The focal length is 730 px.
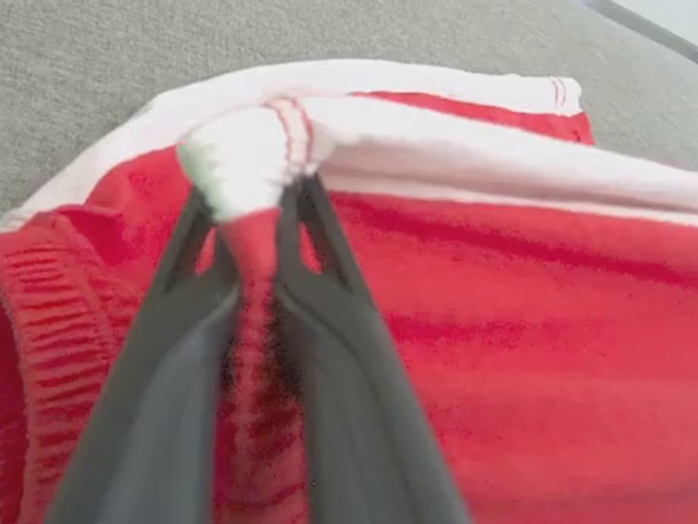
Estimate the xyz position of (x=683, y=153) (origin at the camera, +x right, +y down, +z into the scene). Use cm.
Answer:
(18.6, -6.3, 44.1)

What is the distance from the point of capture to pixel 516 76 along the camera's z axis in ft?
1.146

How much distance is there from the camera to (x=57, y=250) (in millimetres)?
150

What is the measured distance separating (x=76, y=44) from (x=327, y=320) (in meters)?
0.164

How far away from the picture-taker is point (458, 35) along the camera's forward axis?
35.0 centimetres

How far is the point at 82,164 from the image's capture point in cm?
18.3

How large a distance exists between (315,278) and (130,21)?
0.559 ft

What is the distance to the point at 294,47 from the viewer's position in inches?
10.51

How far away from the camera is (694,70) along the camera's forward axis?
56.2cm

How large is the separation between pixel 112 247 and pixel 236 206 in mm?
84

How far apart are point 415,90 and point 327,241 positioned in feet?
0.666

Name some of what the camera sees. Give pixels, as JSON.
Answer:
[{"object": "garment", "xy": [622, 397]}, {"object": "gathered waistband", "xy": [11, 397]}]

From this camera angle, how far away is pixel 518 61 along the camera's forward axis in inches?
14.74

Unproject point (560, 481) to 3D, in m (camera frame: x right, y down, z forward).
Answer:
(0.042, 0.044, 0.168)

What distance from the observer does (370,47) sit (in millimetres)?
297
